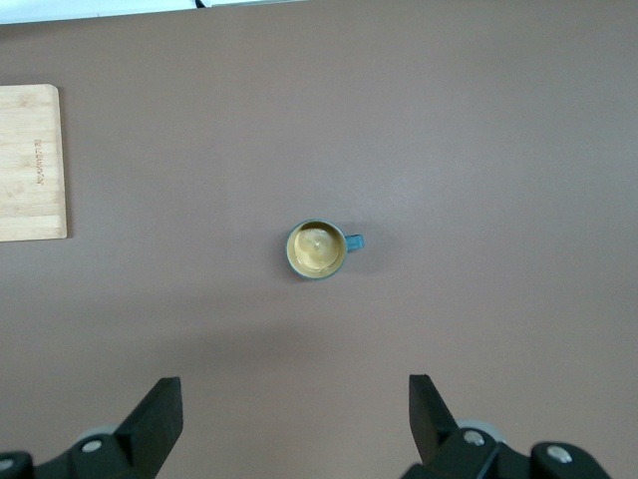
depth reading for the surface at (122, 46) (m): 0.605
the surface at (185, 197) z-depth (m): 0.610
depth at the surface at (381, 197) (m): 0.607
the surface at (261, 44) distance to camera (m): 0.603
the surface at (477, 48) to the surface at (261, 44) dist (m): 0.338
the surface at (477, 48) depth from viewpoint (m): 0.600
